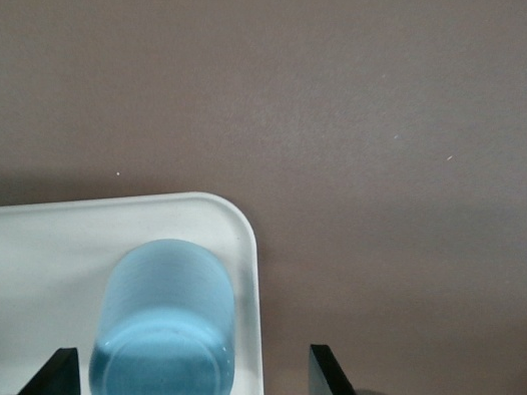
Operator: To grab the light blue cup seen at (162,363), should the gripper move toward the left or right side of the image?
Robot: left
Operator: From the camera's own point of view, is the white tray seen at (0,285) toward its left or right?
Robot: left
